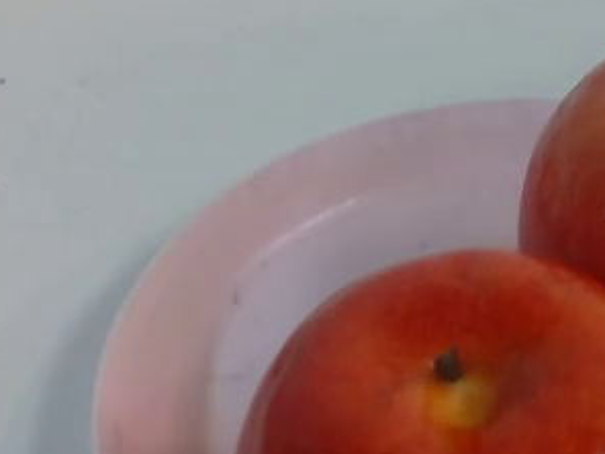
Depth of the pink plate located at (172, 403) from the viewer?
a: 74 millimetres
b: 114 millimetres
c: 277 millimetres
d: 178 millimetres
c
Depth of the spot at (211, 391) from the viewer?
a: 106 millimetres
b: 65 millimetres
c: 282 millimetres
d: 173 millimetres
c
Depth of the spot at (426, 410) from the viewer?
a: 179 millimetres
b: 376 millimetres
a
